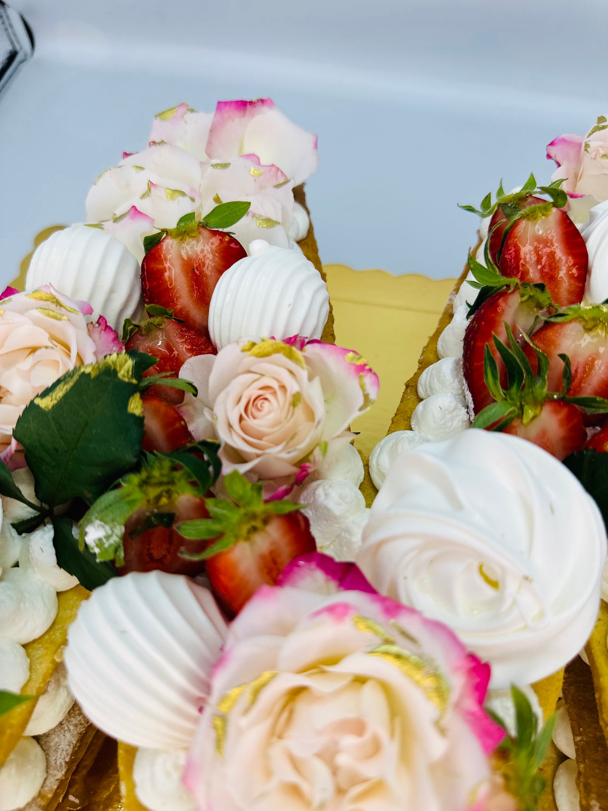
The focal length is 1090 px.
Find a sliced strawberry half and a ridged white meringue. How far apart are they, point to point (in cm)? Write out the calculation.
Sliced strawberry half: pixel (247, 540), depth ≈ 24.8 cm
Ridged white meringue: pixel (145, 658), depth ≈ 23.9 cm
Gap in the image plane ≈ 3.3 cm
Depth gap = 24.8 - 23.9 = 0.9 cm
Straight-line distance = √(gap in the image plane² + depth gap²) = √(3.3² + 0.9²) = 3.4 cm
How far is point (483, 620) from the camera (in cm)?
24.2
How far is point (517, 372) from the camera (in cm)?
27.8
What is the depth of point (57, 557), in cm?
27.6
